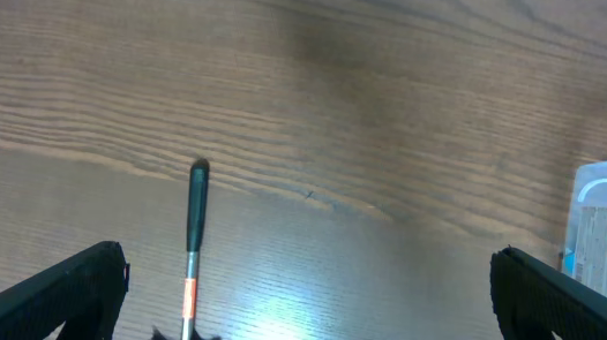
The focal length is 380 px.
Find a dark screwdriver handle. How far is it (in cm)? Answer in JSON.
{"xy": [200, 167], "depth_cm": 36.8}
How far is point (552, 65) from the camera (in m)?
0.386
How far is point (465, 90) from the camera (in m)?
0.383
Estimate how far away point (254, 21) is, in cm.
39.8
